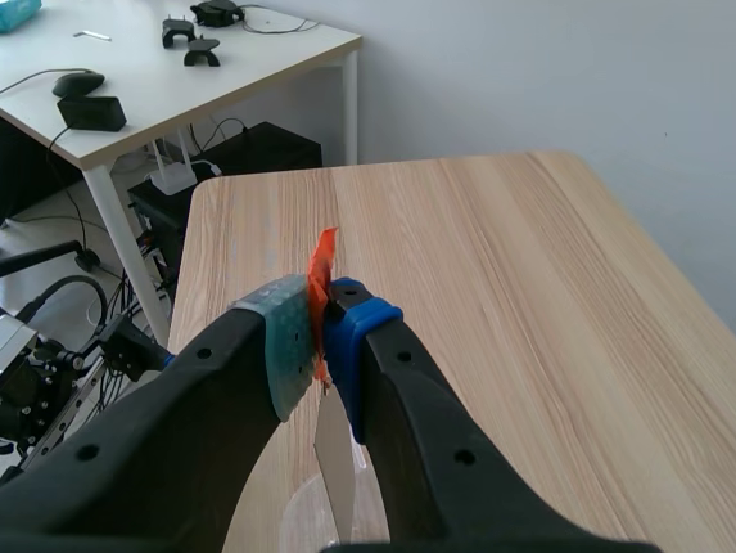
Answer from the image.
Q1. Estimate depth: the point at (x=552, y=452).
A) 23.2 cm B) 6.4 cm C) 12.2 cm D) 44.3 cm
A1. D

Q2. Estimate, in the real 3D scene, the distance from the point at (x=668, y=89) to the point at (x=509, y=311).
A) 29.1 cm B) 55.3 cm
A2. B

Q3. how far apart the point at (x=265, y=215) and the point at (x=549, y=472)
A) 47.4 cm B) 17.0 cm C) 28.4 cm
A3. A

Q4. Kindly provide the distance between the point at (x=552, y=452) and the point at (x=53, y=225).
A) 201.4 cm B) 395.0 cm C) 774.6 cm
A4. A

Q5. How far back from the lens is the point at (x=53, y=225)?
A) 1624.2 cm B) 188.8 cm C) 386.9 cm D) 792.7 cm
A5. B

